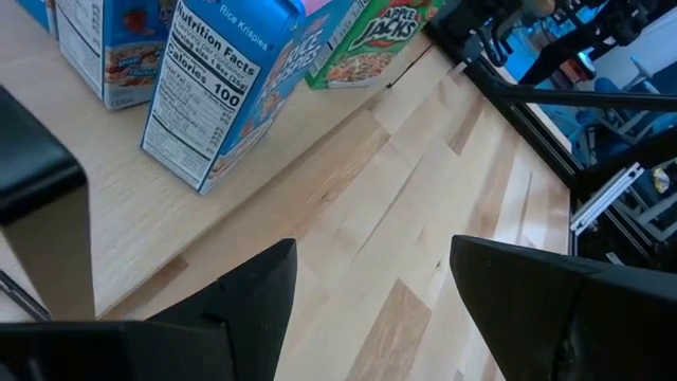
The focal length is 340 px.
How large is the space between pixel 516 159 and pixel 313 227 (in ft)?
1.429

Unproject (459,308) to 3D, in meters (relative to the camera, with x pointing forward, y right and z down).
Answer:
(0.335, 0.116, 0.113)

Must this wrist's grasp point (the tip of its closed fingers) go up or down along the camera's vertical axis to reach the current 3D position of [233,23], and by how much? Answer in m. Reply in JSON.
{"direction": "up", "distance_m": 0.070}

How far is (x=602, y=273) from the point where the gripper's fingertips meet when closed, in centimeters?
6.3

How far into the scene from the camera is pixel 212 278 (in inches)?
8.69

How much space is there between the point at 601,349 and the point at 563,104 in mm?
649

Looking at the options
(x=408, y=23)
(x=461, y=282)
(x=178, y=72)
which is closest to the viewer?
(x=461, y=282)

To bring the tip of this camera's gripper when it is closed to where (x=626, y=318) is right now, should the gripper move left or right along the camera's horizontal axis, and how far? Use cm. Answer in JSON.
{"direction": "right", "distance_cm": 3.0}

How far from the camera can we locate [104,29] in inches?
5.44

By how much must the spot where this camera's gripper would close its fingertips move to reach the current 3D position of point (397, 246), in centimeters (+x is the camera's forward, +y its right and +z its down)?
(21.7, 4.3, 3.1)

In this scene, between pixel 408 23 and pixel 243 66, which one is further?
pixel 408 23

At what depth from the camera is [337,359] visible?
0.243 meters

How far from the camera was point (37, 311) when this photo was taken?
0.437ft

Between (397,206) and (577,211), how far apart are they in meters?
0.392

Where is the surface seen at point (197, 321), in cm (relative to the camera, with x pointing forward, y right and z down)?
(5.7, -2.4, 2.2)

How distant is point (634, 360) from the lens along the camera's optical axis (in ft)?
0.153

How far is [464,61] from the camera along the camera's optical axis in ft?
1.920

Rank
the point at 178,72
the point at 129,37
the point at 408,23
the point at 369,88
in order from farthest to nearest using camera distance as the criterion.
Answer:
the point at 369,88
the point at 408,23
the point at 129,37
the point at 178,72

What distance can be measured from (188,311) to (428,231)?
1.062 ft

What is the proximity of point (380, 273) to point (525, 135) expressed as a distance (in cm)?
47.0

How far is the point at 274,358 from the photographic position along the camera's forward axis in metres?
0.083

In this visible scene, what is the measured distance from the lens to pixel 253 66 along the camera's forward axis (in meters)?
0.109

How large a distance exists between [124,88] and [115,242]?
0.076 m

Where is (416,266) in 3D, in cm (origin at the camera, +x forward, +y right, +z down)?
(32.9, 7.2, 6.9)

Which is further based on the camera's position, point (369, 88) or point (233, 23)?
point (369, 88)

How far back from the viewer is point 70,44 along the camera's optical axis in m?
0.158

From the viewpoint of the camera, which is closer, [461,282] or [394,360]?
[461,282]
